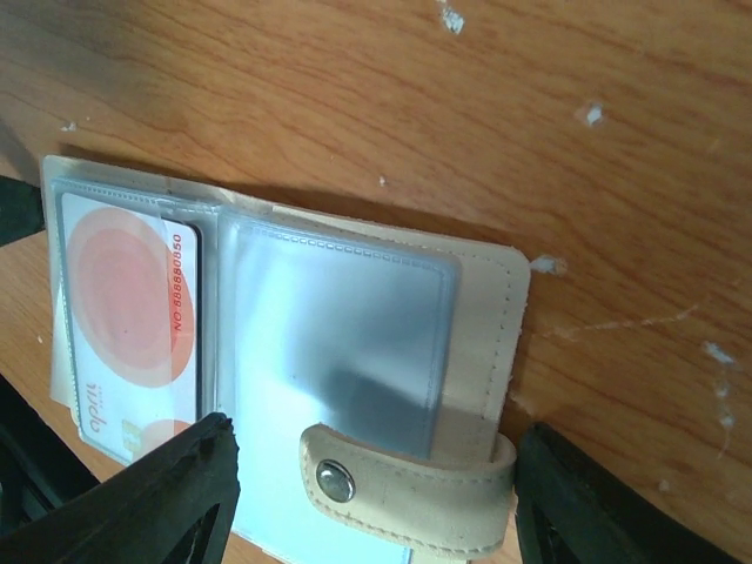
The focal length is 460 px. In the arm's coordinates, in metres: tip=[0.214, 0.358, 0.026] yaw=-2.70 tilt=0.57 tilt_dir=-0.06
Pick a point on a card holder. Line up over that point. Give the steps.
Card holder: pixel (369, 331)
Where the gripper would land: (382, 436)
Offset right in the picture ≈ -0.006 m
Offset up in the picture ≈ 0.020 m
Picture right, in the arm's axes = (cos(yaw), sin(yaw)) = (cos(-2.70), sin(-2.70)) = (-0.904, -0.427)
Picture up, in the arm's axes = (-sin(yaw), cos(yaw)) = (0.427, -0.904)
Move = offset right × picture right + offset up × picture up = -0.006 × (-0.904, -0.427) + 0.020 × (0.427, -0.904) = (0.014, -0.016) m
Goal = tip + move = (0.214, 0.358) + (0.014, -0.016) = (0.228, 0.342) m
Length of the move = √(0.014² + (-0.016)²) = 0.021 m
Already lined up (within 0.02 m)? 0.021 ≥ 0.02, so no
